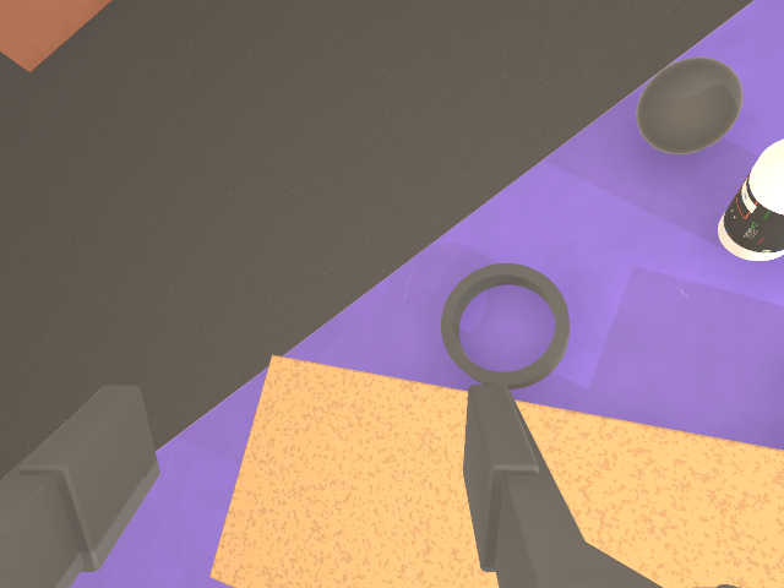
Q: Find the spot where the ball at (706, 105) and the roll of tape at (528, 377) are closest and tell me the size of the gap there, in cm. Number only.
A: 12.9
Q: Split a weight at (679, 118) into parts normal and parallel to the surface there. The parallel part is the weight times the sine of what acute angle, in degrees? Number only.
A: 52
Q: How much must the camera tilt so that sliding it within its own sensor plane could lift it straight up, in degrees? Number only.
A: 63
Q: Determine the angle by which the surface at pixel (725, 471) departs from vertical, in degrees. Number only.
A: 90
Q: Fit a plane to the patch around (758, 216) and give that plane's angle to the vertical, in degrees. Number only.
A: 0
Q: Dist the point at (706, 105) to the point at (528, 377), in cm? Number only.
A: 22.1
